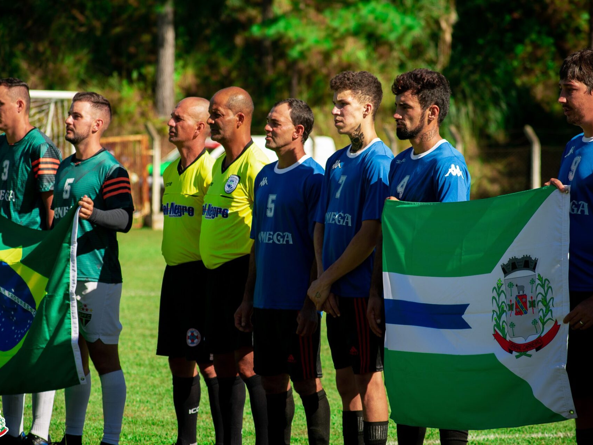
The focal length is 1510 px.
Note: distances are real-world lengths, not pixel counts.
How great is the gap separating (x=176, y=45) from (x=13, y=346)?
5583 centimetres

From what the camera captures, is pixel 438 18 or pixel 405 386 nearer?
pixel 405 386

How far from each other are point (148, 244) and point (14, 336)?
22.5 m

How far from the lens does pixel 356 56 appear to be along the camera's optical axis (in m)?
54.0

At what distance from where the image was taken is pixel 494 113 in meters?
46.3

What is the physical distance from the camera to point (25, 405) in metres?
11.8

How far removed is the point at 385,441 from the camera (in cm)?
793

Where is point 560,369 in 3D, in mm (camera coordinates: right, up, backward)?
(1209, -672, -6921)

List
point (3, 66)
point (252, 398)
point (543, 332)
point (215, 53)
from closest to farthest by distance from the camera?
1. point (543, 332)
2. point (252, 398)
3. point (3, 66)
4. point (215, 53)

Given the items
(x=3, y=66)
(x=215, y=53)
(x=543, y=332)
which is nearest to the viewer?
(x=543, y=332)

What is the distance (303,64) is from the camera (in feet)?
195

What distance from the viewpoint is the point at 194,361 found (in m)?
9.95

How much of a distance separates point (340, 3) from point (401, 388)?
45.8 meters

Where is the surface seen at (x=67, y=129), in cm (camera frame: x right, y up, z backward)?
(-145, 59, -956)

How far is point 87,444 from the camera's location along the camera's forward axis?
9.82 meters

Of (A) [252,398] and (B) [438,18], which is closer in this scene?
(A) [252,398]

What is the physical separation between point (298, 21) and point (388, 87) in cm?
400

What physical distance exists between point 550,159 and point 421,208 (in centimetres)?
3482

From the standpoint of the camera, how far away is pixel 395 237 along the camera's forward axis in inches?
295

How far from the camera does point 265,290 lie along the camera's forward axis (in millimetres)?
8602

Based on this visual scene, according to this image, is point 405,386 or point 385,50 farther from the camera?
point 385,50

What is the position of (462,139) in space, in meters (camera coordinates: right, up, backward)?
(4.95, 2.47, -44.87)

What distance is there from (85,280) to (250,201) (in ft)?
3.76
